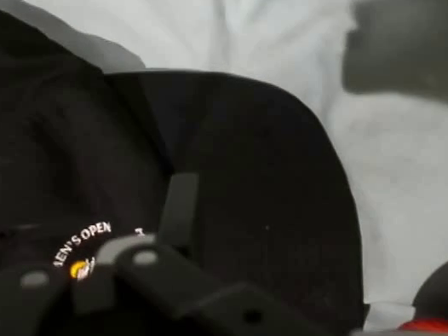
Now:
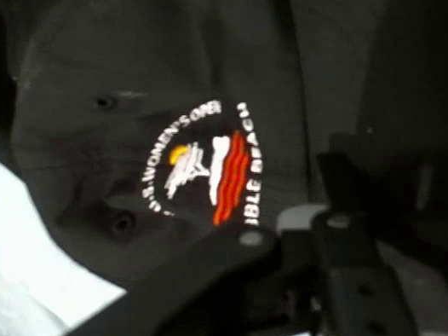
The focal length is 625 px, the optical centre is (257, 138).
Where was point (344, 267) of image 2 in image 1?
on the gripper
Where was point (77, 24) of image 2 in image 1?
out of view
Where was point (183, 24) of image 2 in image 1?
[60, 190]
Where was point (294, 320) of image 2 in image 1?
on the gripper
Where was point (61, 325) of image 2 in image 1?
out of view
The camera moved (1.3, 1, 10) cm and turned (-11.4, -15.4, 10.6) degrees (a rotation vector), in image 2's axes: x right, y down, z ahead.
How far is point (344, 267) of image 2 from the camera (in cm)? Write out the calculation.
Match in image 1: it moves with the camera, so can't triangulate
Estimated depth ≈ 10.6 cm
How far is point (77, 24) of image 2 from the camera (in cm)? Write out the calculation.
Match in image 1: out of view, so can't triangulate
Estimated depth ≈ 20.0 cm
